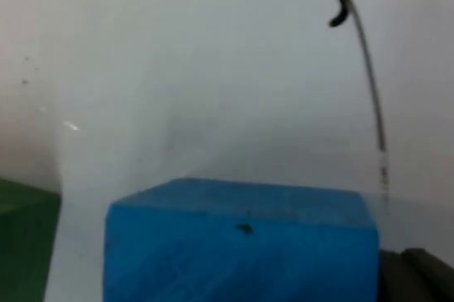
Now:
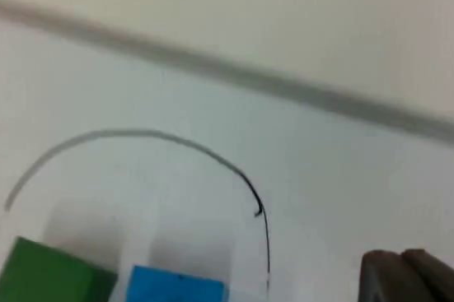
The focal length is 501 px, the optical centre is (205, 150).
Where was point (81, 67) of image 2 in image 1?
out of view
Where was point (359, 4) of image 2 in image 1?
out of view
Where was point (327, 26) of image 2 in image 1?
out of view
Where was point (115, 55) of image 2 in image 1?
out of view
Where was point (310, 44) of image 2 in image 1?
out of view
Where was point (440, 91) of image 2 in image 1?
out of view
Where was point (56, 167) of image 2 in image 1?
out of view
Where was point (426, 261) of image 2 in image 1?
on the gripper
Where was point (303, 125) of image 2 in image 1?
out of view
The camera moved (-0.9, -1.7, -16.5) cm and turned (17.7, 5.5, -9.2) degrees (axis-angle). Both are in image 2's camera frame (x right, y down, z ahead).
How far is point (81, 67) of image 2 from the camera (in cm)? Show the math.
In image 1: out of view, so can't triangulate
Estimated depth ≈ 34.1 cm
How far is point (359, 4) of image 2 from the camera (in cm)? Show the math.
In image 1: out of view, so can't triangulate
Estimated depth ≈ 33.7 cm
